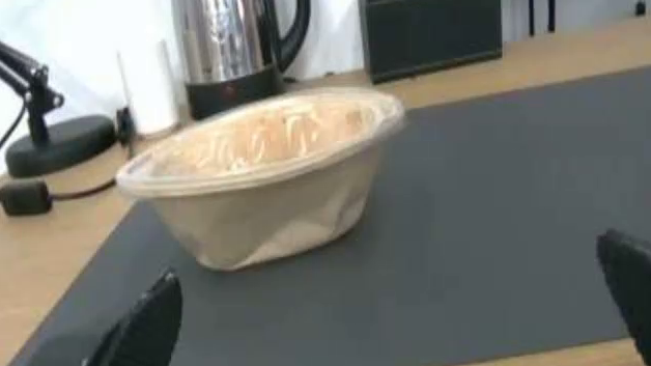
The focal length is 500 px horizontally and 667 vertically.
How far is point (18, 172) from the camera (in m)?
0.69
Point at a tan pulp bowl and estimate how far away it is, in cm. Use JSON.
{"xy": [260, 183], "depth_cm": 30.1}
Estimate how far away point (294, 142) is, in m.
0.42
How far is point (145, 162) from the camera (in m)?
0.38
